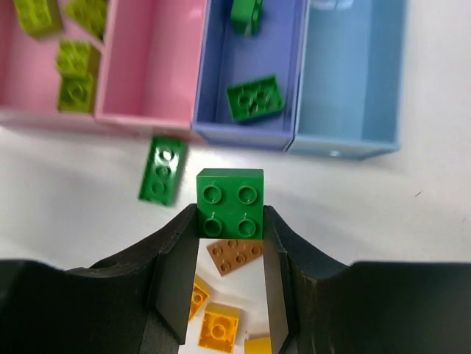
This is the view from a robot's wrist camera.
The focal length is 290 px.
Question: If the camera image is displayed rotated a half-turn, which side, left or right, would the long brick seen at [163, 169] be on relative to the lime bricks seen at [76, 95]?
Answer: Left

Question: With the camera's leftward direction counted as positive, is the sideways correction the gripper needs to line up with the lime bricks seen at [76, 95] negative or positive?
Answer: Positive

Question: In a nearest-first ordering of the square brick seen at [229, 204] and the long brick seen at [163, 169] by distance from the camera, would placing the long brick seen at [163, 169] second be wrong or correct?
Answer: Correct

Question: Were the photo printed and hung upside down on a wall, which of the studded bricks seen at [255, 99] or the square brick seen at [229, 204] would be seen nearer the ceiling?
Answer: The square brick

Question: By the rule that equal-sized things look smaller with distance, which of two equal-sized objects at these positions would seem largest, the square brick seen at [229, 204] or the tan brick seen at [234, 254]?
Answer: The square brick

